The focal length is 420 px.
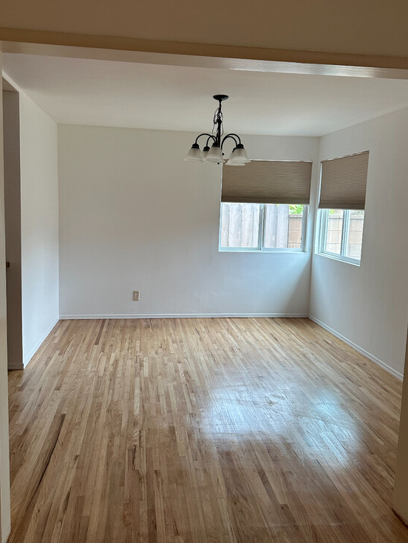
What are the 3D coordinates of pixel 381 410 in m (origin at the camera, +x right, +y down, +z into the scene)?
(1.40, 1.09, 3.38)

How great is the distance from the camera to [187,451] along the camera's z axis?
8.81 feet

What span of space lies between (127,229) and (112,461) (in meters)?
3.50

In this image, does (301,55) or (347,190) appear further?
(347,190)

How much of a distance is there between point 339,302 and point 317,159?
79.1 inches

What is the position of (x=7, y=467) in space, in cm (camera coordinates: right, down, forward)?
(-90, 90, 194)

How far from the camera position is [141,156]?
5460 millimetres

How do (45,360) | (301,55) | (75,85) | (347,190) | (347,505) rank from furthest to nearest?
1. (347,190)
2. (45,360)
3. (75,85)
4. (347,505)
5. (301,55)

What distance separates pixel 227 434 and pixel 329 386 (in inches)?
51.8

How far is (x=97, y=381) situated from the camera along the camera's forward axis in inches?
146

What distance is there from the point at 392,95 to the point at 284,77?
1.11 metres

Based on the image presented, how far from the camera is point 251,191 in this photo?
5751mm

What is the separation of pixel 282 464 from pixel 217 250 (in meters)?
3.54

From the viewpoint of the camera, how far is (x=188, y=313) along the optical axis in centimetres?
588

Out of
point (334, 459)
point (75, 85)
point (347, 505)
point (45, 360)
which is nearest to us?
point (347, 505)

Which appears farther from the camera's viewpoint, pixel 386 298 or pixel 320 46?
pixel 386 298

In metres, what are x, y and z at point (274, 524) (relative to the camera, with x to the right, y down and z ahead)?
(0.35, 1.24, 2.11)

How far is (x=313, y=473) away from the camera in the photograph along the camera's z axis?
2.52 metres

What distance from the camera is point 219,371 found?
408 centimetres

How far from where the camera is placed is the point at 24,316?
13.0ft

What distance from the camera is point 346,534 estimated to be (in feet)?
6.79

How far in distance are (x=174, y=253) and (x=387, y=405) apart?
3.22 metres

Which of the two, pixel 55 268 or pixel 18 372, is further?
pixel 55 268
